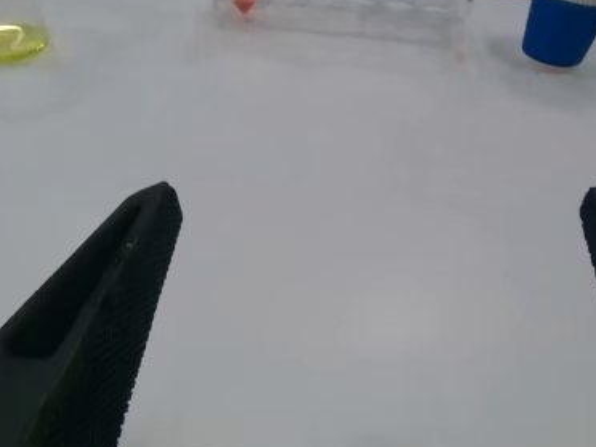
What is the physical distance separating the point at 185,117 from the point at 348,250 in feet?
0.569

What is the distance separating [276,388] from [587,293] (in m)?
0.185

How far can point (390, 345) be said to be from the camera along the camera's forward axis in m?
0.260

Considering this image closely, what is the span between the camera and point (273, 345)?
25.9 centimetres

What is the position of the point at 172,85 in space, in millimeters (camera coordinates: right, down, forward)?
(-100, -111, 427)

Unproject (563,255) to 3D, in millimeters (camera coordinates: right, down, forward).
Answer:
(163, 20, 307)

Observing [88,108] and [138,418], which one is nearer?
[138,418]

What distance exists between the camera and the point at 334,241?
310mm

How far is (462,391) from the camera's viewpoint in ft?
0.795

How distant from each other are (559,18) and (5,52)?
1.521 feet

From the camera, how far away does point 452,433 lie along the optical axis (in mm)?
228

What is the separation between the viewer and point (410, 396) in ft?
0.787

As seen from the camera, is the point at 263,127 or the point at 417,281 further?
the point at 263,127

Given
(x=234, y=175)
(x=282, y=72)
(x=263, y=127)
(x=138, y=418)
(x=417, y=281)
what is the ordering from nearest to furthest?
(x=138, y=418) < (x=417, y=281) < (x=234, y=175) < (x=263, y=127) < (x=282, y=72)

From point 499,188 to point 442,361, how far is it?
0.492ft

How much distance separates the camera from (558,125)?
409 mm

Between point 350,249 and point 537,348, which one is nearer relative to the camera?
point 537,348

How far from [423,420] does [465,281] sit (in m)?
0.090

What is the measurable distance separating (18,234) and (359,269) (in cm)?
19.4

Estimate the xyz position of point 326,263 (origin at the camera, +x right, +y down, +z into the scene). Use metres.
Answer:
(0.017, 0.023, 0.298)

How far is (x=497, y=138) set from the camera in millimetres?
393

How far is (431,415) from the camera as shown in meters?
0.234

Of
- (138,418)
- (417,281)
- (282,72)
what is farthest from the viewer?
(282,72)
